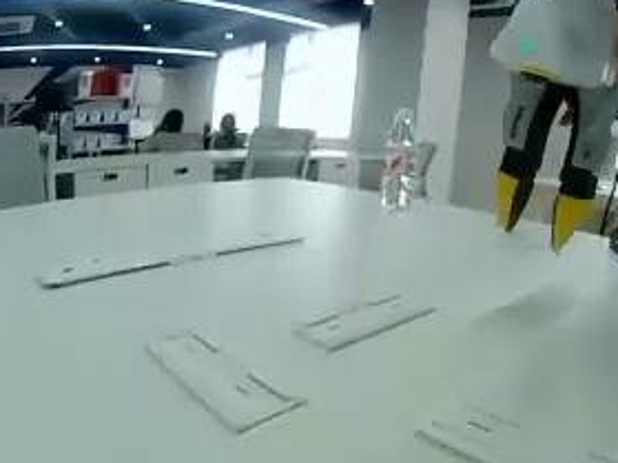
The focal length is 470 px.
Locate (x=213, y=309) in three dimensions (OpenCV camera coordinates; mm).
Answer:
(-69, 53, 327)

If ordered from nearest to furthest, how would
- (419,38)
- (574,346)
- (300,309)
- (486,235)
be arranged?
1. (574,346)
2. (300,309)
3. (486,235)
4. (419,38)

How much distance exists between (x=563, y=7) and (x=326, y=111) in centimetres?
561.4

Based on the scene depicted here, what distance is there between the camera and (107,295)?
1.138 ft

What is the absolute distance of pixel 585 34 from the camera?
0.221m

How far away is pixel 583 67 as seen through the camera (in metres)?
0.233

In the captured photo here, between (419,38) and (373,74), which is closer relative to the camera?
(419,38)

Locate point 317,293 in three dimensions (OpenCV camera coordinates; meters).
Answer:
(0.007, 0.048, 0.360)

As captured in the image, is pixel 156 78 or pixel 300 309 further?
pixel 156 78

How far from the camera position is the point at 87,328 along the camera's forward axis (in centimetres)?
28.4

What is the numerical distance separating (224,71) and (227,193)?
5924mm

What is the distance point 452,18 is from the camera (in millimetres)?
4130

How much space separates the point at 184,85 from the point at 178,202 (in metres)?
6.268

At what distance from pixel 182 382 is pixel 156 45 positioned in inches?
277.51

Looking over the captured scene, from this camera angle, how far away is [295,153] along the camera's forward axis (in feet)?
8.916

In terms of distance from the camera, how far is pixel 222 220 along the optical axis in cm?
64.8

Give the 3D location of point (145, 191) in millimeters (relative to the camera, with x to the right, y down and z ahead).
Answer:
(-354, -90, 960)

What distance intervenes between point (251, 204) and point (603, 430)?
2.244ft

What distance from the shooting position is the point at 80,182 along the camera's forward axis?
81.24 inches

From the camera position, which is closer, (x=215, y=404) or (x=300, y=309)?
(x=215, y=404)

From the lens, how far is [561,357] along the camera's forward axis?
24.7 cm

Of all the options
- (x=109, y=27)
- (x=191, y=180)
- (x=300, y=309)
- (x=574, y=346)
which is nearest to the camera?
(x=574, y=346)

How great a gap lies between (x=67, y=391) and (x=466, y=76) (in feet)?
17.781
